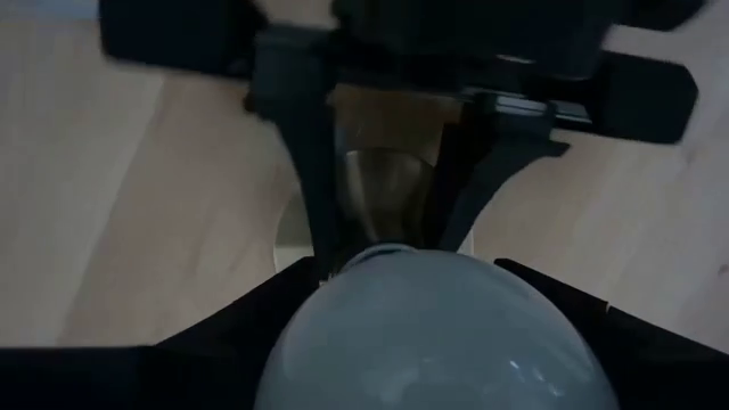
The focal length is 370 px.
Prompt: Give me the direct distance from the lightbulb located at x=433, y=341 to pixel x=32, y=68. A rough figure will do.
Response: Approx. 22 centimeters.

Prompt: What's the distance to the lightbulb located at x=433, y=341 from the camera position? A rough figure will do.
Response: Approx. 6 centimeters.

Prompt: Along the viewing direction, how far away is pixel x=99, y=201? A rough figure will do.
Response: Approx. 19 centimeters.

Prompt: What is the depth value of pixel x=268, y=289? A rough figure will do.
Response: Approx. 8 centimeters.

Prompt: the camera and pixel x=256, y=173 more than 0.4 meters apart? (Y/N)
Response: N.

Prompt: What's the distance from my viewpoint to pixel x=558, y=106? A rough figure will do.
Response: Approx. 14 centimeters.

